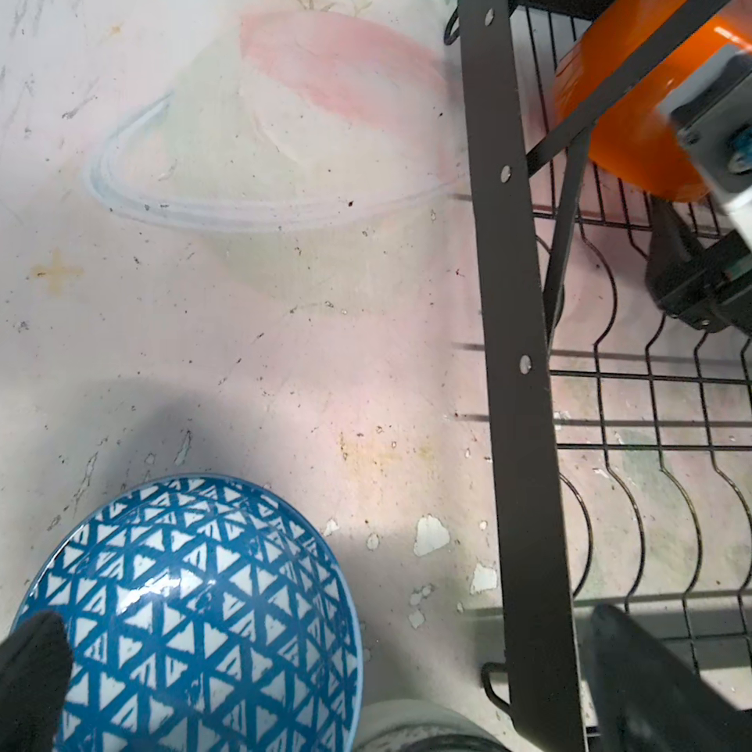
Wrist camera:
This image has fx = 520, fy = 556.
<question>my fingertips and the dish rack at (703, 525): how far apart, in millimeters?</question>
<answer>The distance separating the dish rack at (703, 525) from the fingertips is 312 mm.</answer>
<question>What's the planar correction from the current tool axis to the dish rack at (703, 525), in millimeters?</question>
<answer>The in-plane displacement from the gripper axis to the dish rack at (703, 525) amounts to 221 mm to the right and 152 mm down.</answer>
